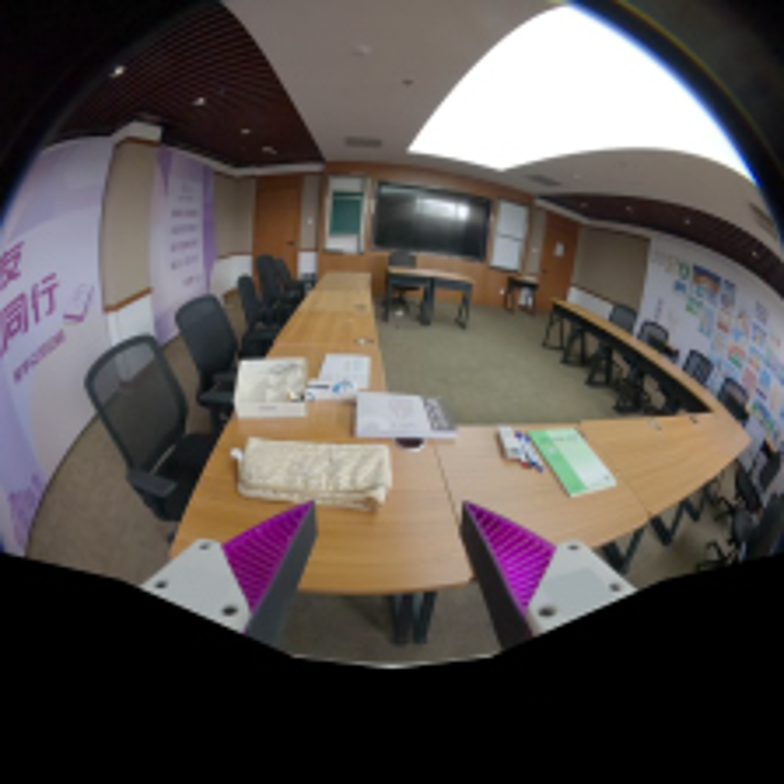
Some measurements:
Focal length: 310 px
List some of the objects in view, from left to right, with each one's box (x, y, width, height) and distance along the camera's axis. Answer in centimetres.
1. black mesh office chair: [84, 336, 133, 186]; 83.7 cm
2. black mesh office chair: [175, 294, 98, 136]; 143.6 cm
3. white box: [234, 357, 74, 63]; 89.0 cm
4. black mesh office chair: [238, 273, 42, 70]; 214.8 cm
5. wooden door: [252, 175, 49, 105]; 471.7 cm
6. black mesh office chair: [256, 256, 45, 70]; 261.8 cm
7. black mesh office chair: [273, 256, 35, 45]; 310.3 cm
8. green chalkboard: [329, 192, 35, 42]; 492.7 cm
9. white book: [354, 392, 101, 46]; 87.5 cm
10. black television screen: [374, 182, 116, 80]; 519.6 cm
11. black mesh office chair: [388, 248, 39, 64]; 477.1 cm
12. whiteboard: [490, 234, 32, 39]; 561.3 cm
13. whiteboard: [497, 200, 31, 42]; 525.3 cm
14. green book: [528, 427, 88, 70]; 82.5 cm
15. wooden door: [536, 214, 42, 98]; 551.7 cm
16. black mesh office chair: [584, 304, 53, 81]; 353.2 cm
17. black mesh office chair: [612, 322, 56, 91]; 273.9 cm

